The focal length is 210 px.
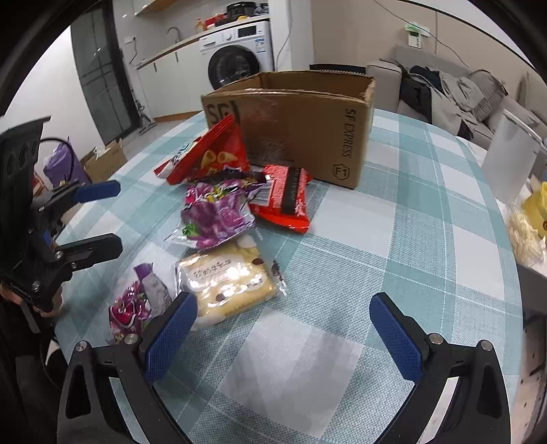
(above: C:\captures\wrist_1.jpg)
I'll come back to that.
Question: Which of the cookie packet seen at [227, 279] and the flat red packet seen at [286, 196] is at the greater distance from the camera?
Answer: the flat red packet

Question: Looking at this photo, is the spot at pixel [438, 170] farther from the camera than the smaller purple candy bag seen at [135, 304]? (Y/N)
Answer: Y

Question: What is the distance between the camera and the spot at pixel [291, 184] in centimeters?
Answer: 17.4 centimetres

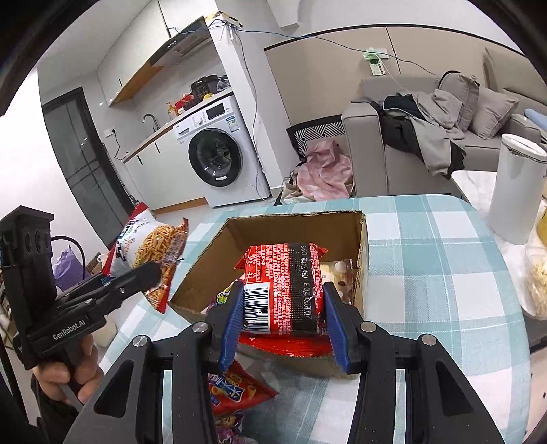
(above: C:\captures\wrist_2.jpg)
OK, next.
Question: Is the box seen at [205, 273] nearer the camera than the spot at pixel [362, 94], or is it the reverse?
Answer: the box seen at [205, 273]

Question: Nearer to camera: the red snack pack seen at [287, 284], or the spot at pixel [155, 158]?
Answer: the red snack pack seen at [287, 284]

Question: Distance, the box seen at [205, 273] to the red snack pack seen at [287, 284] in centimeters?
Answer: 15.6 centimetres

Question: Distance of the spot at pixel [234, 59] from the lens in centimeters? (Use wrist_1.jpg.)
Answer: 104.3 centimetres

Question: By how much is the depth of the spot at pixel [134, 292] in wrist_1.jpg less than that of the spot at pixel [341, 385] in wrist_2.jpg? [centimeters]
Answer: 3.6 centimetres

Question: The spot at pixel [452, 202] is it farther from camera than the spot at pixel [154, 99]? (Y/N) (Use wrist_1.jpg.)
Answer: N

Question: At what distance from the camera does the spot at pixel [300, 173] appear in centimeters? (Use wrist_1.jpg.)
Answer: 18.3 centimetres

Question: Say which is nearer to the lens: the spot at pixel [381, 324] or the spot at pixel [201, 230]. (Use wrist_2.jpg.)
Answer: the spot at pixel [381, 324]

